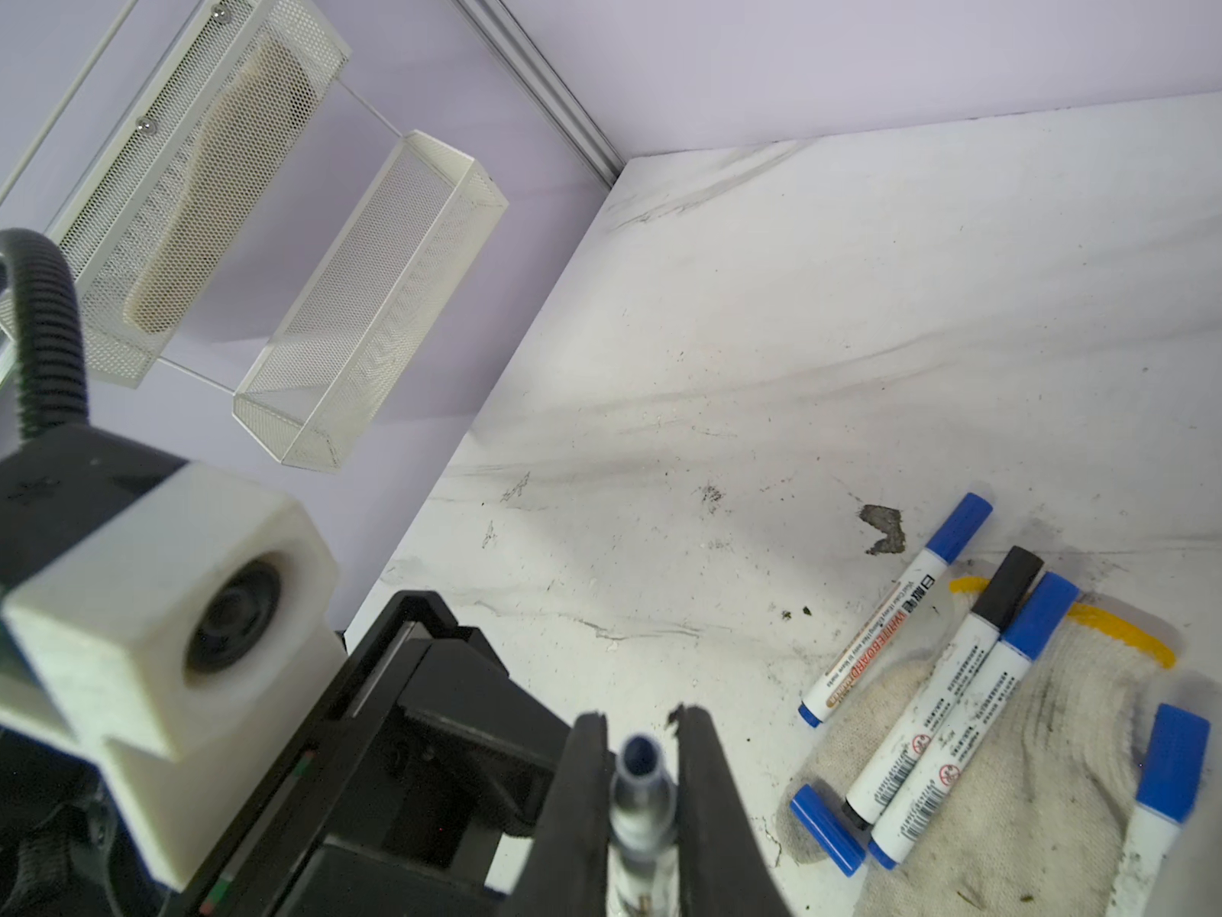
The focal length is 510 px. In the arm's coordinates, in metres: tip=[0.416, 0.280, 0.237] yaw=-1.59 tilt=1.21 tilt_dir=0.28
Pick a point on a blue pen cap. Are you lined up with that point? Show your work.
Blue pen cap: at (1056, 594)
Where the gripper would land if it went straight down: (912, 800)
Offset right in the picture ≈ 0.079 m
Offset up in the picture ≈ 0.064 m
Picture right, in the arm's axes = (cos(yaw), sin(yaw)) = (cos(-1.59), sin(-1.59)) = (-0.019, -1.000)
Picture up, in the arm's axes = (-sin(yaw), cos(yaw)) = (1.000, -0.019)
Move = offset right · picture right + offset up · picture up = 0.079 · (-0.019, -1.000) + 0.064 · (1.000, -0.019) = (0.062, -0.080) m
New position = tip + move = (0.416, 0.280) + (0.062, -0.080) = (0.478, 0.200) m
Length of the move = √(0.062² + (-0.080)²) = 0.101 m
Lined up (within 0.02 m)? 0.101 ≥ 0.02, so no
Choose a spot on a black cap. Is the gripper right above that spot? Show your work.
Black cap: at (995, 606)
Where the gripper would land if it went straight down: (912, 800)
Offset right in the picture ≈ 0.057 m
Offset up in the picture ≈ 0.064 m
Picture right, in the arm's axes = (cos(yaw), sin(yaw)) = (cos(-1.59), sin(-1.59)) = (-0.019, -1.000)
Picture up, in the arm's axes = (-sin(yaw), cos(yaw)) = (1.000, -0.019)
Move = offset right · picture right + offset up · picture up = 0.057 · (-0.019, -1.000) + 0.064 · (1.000, -0.019) = (0.063, -0.058) m
New position = tip + move = (0.416, 0.280) + (0.063, -0.058) = (0.479, 0.222) m
Length of the move = √(0.063² + (-0.058)²) = 0.086 m
Lined up (within 0.02 m)? 0.086 ≥ 0.02, so no
